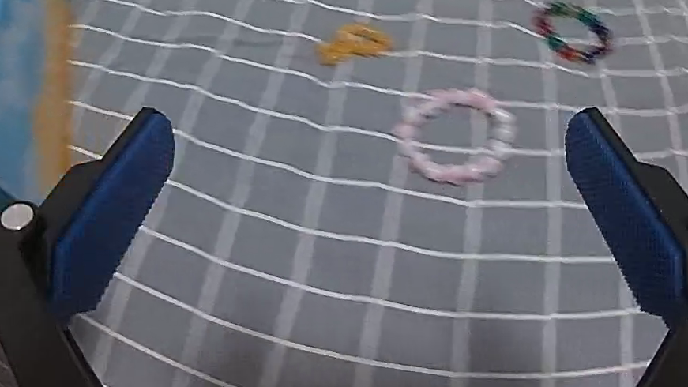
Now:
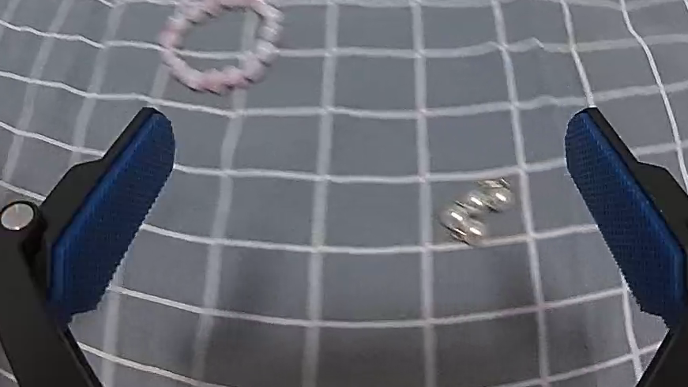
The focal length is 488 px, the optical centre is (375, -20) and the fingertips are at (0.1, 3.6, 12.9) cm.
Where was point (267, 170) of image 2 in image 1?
[507, 255]
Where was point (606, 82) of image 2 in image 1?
out of view
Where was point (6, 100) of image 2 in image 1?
[215, 174]
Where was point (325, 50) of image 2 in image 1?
[548, 150]
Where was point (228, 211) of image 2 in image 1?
[474, 289]
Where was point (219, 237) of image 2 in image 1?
[466, 311]
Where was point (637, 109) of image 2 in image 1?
out of view
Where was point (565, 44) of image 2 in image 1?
out of view
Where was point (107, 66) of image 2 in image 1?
[335, 151]
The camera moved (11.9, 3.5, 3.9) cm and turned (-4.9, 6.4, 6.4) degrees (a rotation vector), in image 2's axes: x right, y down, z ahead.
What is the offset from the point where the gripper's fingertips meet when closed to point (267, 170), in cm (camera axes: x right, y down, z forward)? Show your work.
Same point in image 1: (507, 255)
Lens distortion: too large to triangulate
Depth ≈ 22.6 cm
Right of the camera ≈ -5.4 cm
Down from the camera ≈ 9.5 cm
From the fingertips = (right, down, depth) − fingertips = (-5.4, 9.5, 22.6) − (0.1, 3.6, 12.9) = (-5.5, 5.9, 9.7) cm
Between the fingers? no
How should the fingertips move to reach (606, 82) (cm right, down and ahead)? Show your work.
Same point in image 1: out of view, so can't triangulate
Depth ≈ 25.5 cm
Right of the camera ≈ 13.3 cm
Down from the camera ≈ 5.9 cm
From the fingertips = (right, down, depth) − fingertips = (13.3, 5.9, 25.5) − (0.1, 3.6, 12.9) = (13.2, 2.3, 12.6) cm
Between the fingers? no
